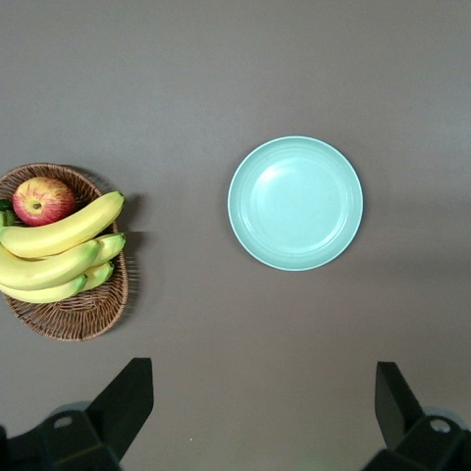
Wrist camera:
Operator: Specify the displacement of the fingertips to the mint-green plate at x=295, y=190, resolved along the gripper's left-right, up-down and forward-back axes. Answer in a sentence.
Robot: Go 0.020 m to the right, 0.099 m up and 0.421 m forward.
